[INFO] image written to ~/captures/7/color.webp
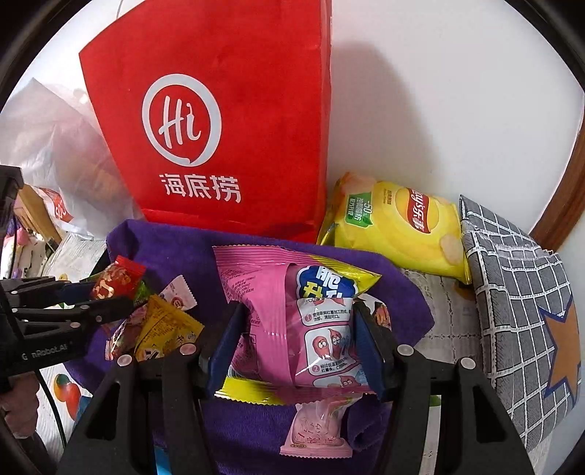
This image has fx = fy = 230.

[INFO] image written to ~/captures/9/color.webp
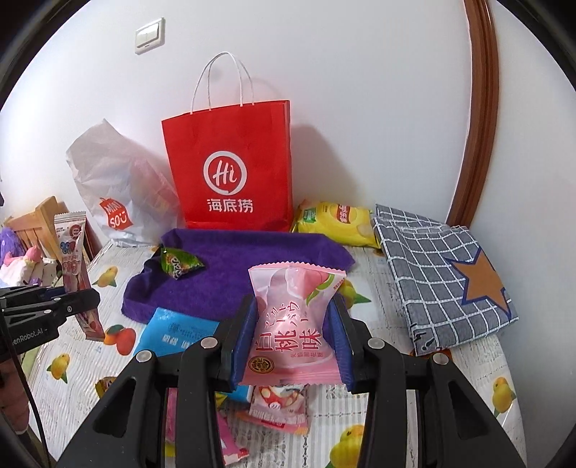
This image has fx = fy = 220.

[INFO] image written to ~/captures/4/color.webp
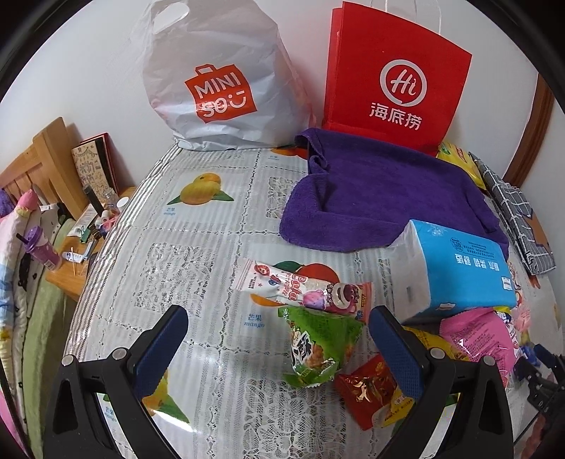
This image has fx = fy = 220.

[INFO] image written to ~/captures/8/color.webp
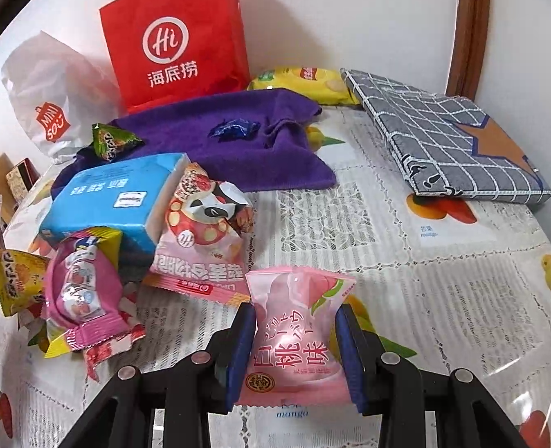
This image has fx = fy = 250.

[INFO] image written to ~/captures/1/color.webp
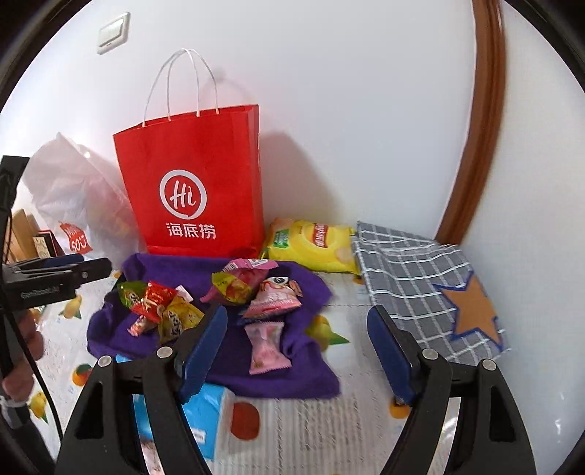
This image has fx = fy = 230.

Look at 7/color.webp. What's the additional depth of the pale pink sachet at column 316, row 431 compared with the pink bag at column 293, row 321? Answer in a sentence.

My estimate is 0.8 in.

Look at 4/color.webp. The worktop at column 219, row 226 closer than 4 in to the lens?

No

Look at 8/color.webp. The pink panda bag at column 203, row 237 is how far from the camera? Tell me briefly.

Roughly 6.1 in from the viewpoint.

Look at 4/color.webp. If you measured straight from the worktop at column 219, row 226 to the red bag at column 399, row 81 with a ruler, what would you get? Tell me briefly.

Best guess: 13.5 in.

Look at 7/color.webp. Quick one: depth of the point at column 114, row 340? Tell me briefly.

About 6.1 in from the camera.

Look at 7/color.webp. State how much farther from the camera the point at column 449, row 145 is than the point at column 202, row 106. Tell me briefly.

by 3.8 in

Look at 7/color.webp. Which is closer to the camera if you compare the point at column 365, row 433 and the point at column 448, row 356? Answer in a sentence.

The point at column 365, row 433 sits closer.

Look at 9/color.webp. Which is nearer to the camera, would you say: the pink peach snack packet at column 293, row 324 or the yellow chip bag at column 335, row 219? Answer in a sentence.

The pink peach snack packet is in front.

